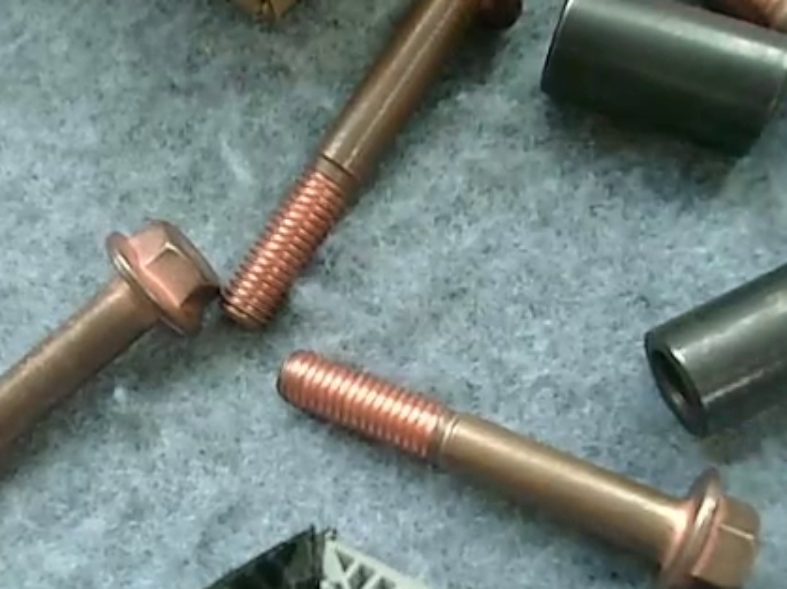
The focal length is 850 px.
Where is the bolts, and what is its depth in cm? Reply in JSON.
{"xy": [521, 471], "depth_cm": 12.8}
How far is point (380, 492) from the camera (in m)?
0.14
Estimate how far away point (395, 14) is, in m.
0.15
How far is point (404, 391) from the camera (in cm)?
13.7
